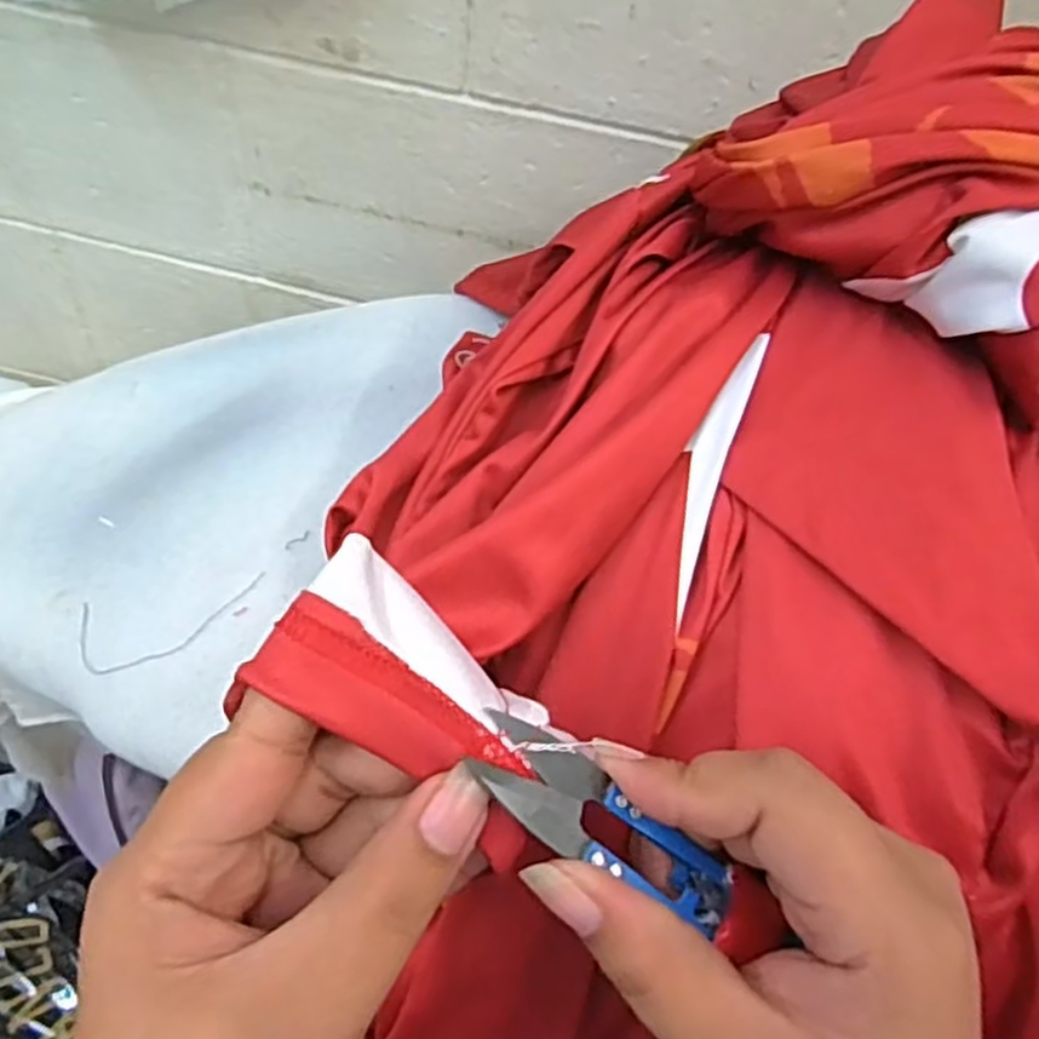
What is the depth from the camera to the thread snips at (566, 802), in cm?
19.7
